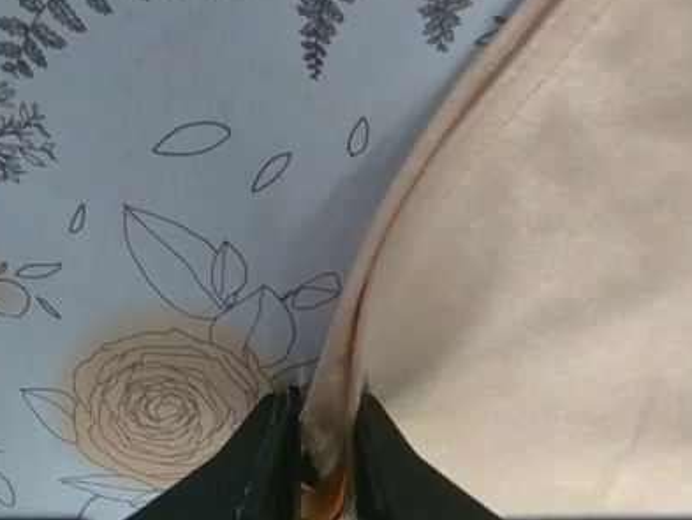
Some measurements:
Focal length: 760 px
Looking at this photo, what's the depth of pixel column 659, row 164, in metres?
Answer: 0.128 m.
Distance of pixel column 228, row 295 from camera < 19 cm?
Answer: Yes.
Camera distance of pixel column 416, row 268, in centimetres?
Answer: 13.4 cm.
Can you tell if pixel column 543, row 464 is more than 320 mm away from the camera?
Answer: No.
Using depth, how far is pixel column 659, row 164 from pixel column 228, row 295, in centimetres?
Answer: 7.7 cm.
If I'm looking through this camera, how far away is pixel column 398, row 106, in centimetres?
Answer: 12.0 cm.
